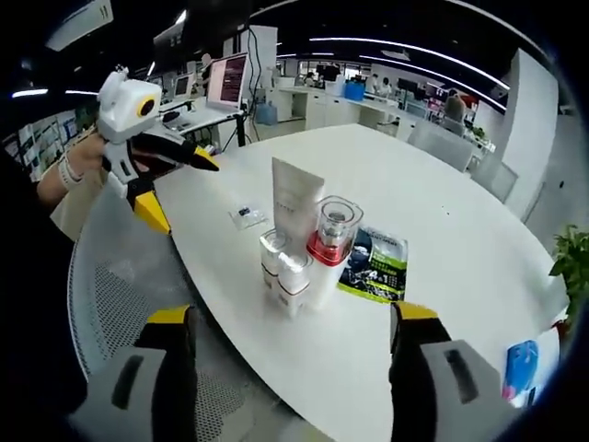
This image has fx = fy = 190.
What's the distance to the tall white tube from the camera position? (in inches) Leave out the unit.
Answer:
7
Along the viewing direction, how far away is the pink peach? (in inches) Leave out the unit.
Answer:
no pink peach visible
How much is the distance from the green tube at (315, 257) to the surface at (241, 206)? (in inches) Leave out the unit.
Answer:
not in frame
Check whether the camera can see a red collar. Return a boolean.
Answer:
true
